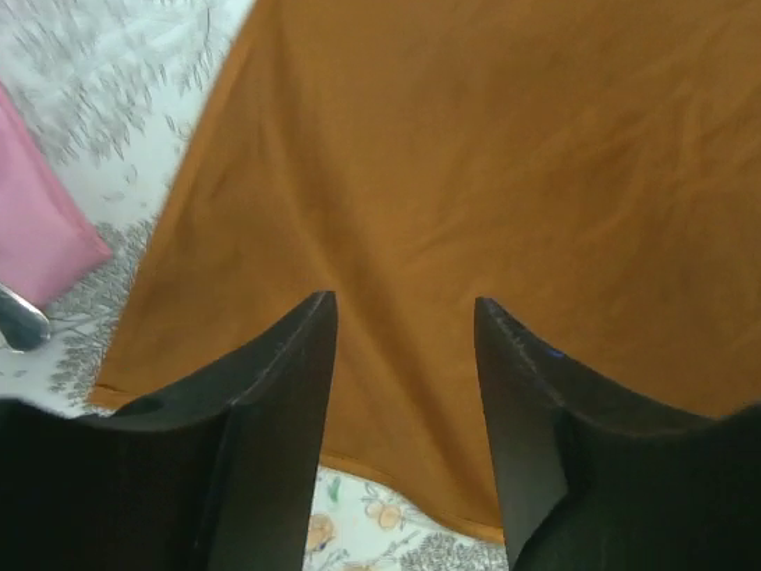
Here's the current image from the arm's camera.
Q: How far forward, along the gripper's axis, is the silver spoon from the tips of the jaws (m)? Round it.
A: Looks like 0.03 meters.
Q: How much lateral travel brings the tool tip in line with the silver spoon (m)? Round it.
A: Approximately 0.16 meters left.
